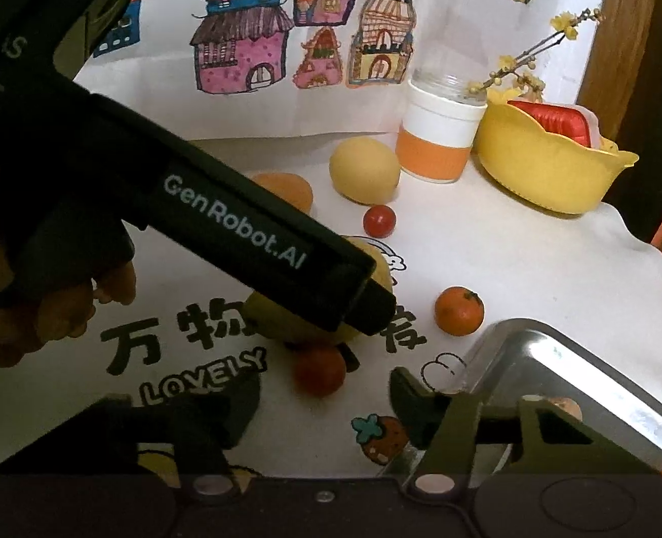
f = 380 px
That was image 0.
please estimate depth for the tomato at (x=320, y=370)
It's 0.165 meters away.
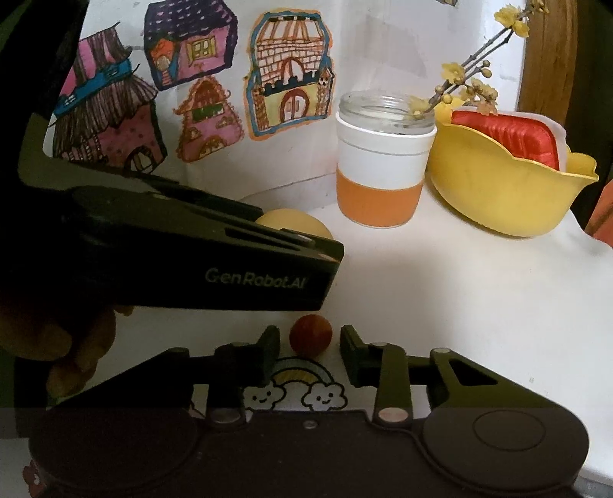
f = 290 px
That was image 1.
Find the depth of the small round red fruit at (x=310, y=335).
About 0.159 meters from the camera.
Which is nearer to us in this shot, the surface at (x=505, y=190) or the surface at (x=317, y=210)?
The surface at (x=505, y=190) is closer to the camera.
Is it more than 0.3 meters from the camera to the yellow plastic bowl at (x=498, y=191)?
no
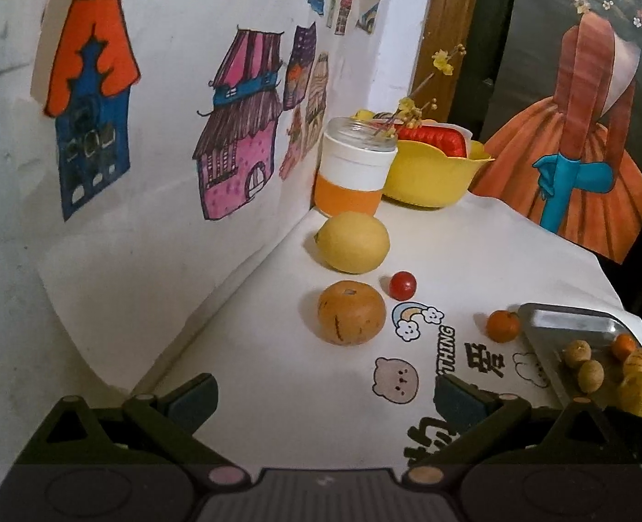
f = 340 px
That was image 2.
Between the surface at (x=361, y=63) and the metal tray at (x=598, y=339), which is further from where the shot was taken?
The surface at (x=361, y=63) is the more distant one.
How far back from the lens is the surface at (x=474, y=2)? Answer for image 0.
The camera is 0.333 meters from the surface at (x=474, y=2).
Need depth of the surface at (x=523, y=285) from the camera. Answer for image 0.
Estimated at 0.270 meters.
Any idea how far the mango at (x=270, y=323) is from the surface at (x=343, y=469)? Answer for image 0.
Close to 0.074 meters.
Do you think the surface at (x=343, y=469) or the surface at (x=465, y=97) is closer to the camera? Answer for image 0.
The closer one is the surface at (x=343, y=469).
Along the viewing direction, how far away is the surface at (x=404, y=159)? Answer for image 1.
Somewhere near 0.198 meters.
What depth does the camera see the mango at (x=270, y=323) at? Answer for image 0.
It's about 0.173 meters away.
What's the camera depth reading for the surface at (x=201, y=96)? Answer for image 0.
Somewhere near 0.267 meters.
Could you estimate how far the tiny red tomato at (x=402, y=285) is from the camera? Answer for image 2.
That's 0.282 meters.
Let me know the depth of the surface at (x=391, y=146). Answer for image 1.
The depth is 0.192 meters.
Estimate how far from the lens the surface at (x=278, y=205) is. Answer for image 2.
Estimated at 0.266 meters.
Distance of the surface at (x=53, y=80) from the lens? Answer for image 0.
0.063 meters, roughly.
